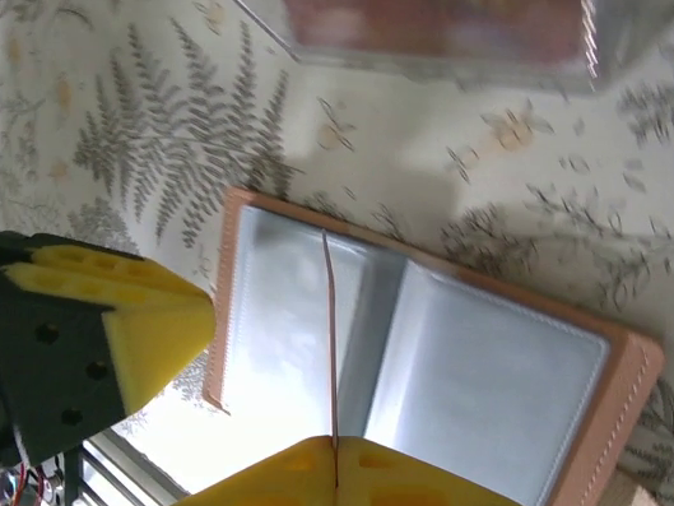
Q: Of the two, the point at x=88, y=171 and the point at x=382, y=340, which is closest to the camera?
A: point at x=382, y=340
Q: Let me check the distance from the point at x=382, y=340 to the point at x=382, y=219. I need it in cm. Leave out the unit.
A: 4.1
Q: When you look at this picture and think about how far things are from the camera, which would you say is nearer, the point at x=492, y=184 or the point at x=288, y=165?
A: point at x=492, y=184
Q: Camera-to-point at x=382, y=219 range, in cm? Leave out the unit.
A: 17.1
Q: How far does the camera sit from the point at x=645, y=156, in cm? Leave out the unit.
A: 12.5
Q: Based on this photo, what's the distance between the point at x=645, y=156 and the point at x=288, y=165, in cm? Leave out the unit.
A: 11.6
